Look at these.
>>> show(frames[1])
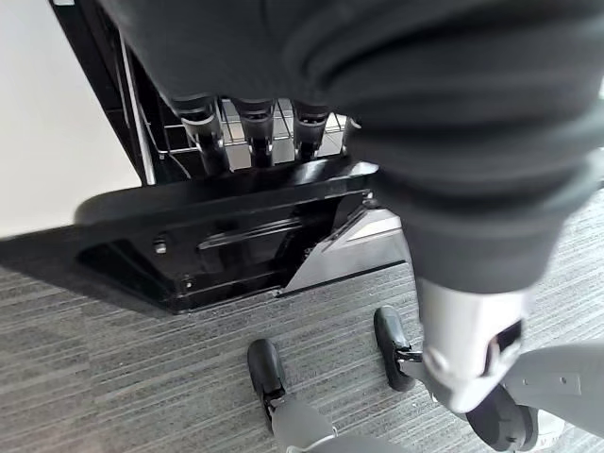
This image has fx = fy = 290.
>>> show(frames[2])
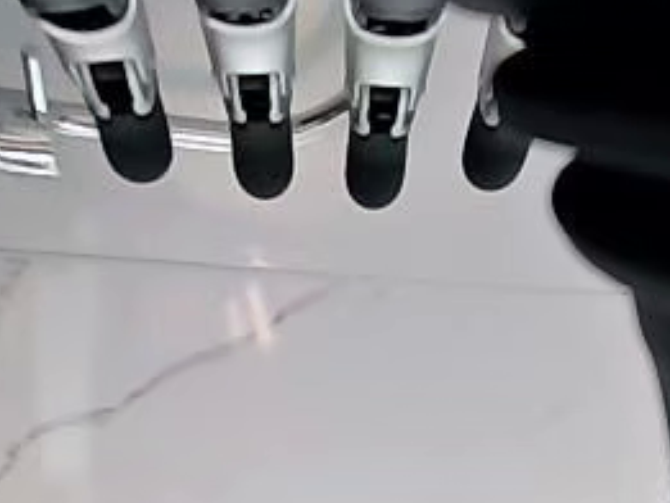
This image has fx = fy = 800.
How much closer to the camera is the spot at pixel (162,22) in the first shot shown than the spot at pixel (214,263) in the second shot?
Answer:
60 centimeters
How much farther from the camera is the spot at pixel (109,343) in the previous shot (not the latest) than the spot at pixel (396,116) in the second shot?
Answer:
44 centimeters
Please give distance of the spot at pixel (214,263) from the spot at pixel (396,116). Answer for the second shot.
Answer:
approx. 50 centimeters
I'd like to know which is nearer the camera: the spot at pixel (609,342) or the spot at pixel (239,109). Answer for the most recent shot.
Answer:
the spot at pixel (239,109)
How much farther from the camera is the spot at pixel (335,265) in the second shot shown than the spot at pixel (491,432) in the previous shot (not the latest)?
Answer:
30 centimeters
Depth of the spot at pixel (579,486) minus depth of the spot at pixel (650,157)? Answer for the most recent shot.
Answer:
approx. 76 centimeters
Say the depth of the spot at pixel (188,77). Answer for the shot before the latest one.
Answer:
approx. 8 centimeters
